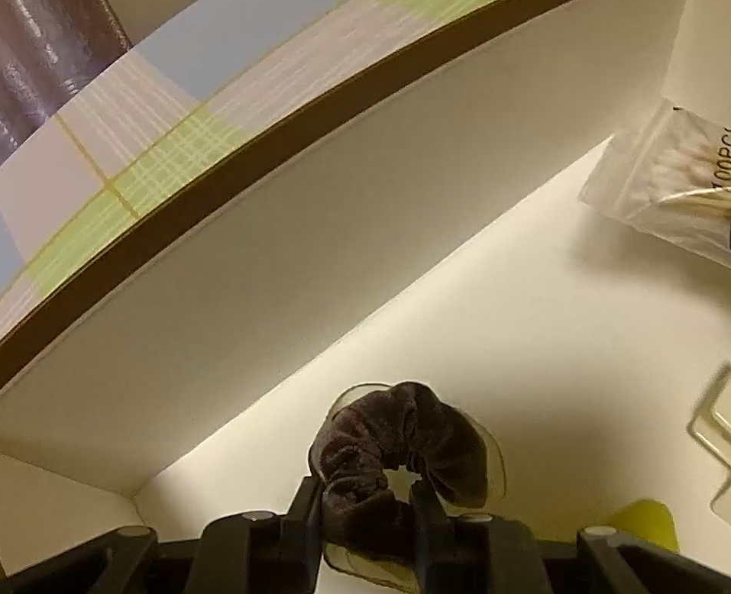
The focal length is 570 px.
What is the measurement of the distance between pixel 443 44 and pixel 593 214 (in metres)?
0.13

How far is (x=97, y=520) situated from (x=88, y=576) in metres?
0.12

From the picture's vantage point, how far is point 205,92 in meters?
0.34

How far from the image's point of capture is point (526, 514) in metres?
0.19

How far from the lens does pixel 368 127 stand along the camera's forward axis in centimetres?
16.0

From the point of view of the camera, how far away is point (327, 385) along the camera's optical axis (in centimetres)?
22.9

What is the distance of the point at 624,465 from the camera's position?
0.19 m

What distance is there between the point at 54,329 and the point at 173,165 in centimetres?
19.4

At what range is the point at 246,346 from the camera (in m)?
0.20

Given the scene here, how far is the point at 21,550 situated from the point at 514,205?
235 millimetres

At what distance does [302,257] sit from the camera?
183 millimetres

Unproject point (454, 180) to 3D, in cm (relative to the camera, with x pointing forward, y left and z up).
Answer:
(20.9, -3.3, 4.4)

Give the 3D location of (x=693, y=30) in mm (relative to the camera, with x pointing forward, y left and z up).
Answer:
(220, -156, 133)

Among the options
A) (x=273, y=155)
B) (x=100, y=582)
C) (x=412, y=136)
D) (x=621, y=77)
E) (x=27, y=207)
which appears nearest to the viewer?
(x=100, y=582)

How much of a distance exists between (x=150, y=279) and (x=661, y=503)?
0.606ft

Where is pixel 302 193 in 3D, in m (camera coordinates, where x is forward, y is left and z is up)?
(0.163, 0.018, 0.030)

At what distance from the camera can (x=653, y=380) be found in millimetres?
208

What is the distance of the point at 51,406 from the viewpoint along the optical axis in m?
0.15

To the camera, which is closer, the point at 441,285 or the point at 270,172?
the point at 270,172

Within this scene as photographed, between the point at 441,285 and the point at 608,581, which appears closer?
the point at 608,581

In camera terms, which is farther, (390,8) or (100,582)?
(390,8)

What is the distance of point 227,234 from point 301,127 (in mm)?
36

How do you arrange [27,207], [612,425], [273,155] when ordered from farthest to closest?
[27,207]
[612,425]
[273,155]
